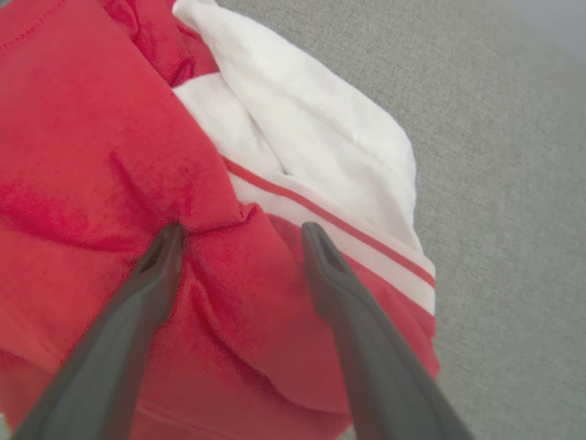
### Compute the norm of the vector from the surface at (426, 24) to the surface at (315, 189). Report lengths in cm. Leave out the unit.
13.0

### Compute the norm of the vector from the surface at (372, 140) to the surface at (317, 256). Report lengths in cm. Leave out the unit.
6.4

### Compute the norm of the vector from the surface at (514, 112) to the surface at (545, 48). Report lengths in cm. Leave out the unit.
6.7

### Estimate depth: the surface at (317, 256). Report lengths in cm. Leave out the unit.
9.2

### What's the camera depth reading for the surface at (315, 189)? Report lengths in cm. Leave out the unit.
12.7

